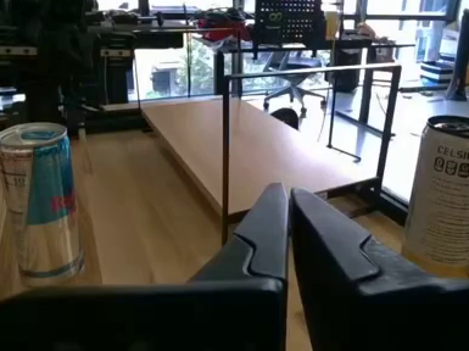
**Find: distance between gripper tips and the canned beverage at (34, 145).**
Approximately 25.2 cm.

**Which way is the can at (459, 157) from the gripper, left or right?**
Looks like right.

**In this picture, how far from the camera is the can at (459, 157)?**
I'd say 28.4 cm.

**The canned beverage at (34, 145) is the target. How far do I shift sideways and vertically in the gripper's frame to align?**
Move the gripper 17.7 cm left and 5.3 cm down.

